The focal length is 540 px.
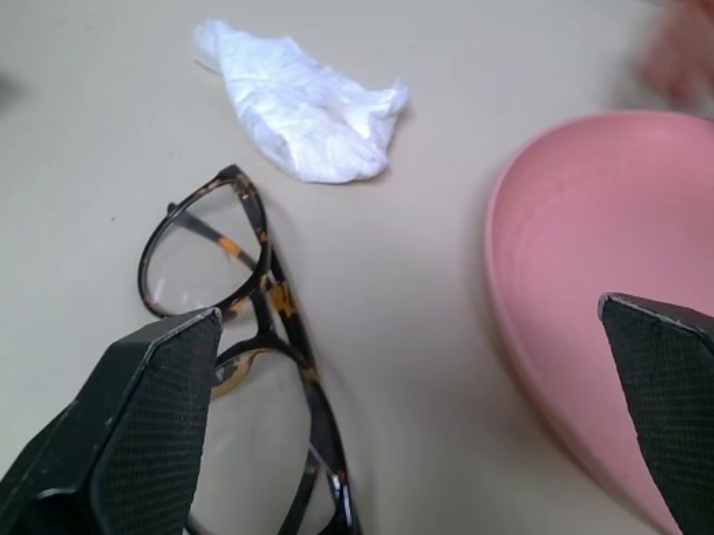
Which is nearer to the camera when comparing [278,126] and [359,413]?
[359,413]

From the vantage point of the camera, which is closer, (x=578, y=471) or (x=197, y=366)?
(x=197, y=366)

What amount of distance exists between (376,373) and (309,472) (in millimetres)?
35

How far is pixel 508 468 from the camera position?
0.146 meters

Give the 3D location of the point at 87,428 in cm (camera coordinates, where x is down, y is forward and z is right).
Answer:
(1.9, 6.1, -3.1)

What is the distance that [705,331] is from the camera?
7.6 cm

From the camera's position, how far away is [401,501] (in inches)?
5.42

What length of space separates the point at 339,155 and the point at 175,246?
0.234 feet

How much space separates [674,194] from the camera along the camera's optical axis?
9.15 inches

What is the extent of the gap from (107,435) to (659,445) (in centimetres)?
7.9

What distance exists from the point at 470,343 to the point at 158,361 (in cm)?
11.7

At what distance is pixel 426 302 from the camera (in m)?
0.180

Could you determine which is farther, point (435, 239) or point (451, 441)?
point (435, 239)

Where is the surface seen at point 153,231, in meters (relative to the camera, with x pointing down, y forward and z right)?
(-0.012, 0.183, -0.069)

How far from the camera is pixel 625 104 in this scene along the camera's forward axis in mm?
285

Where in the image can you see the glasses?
(256, 417)

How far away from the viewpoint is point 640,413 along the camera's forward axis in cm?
8.9

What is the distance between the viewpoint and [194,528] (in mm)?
127
